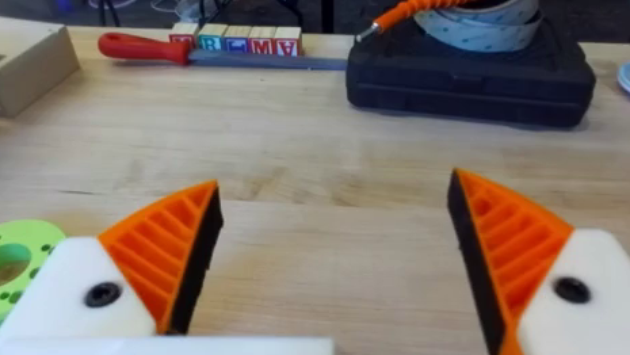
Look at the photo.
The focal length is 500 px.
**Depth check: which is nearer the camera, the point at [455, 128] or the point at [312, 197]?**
the point at [312, 197]

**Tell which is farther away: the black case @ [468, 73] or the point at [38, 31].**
the point at [38, 31]

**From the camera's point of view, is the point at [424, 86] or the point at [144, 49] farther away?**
the point at [144, 49]

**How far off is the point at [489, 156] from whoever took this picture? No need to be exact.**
449 mm

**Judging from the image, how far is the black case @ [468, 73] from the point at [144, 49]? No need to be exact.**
363 mm

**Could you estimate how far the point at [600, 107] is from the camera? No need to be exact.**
505 mm

